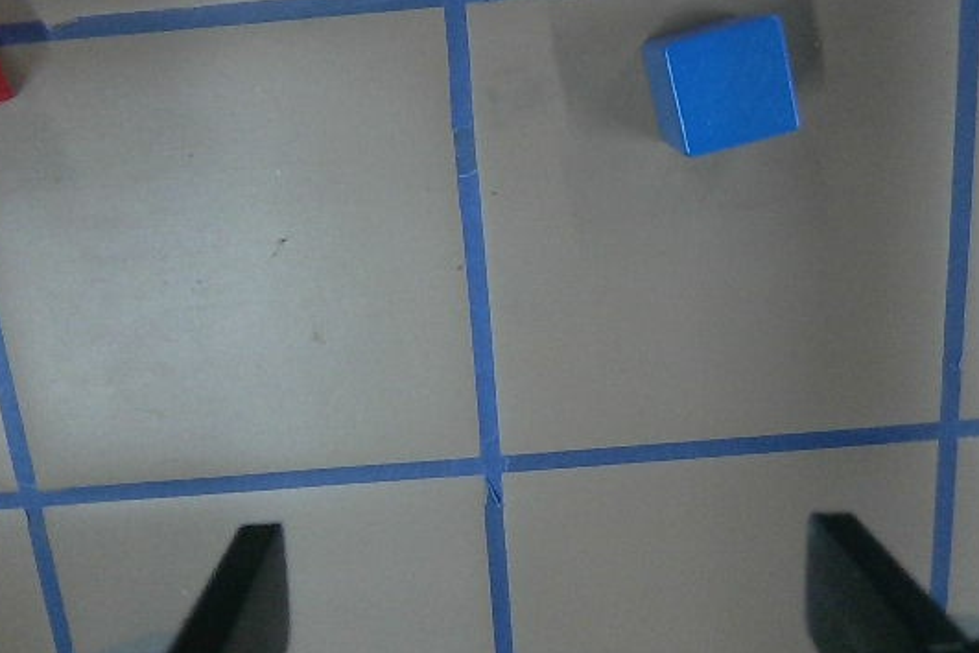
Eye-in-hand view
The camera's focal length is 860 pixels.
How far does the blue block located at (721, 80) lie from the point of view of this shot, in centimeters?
35.3 cm

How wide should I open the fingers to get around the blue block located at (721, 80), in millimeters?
58 mm

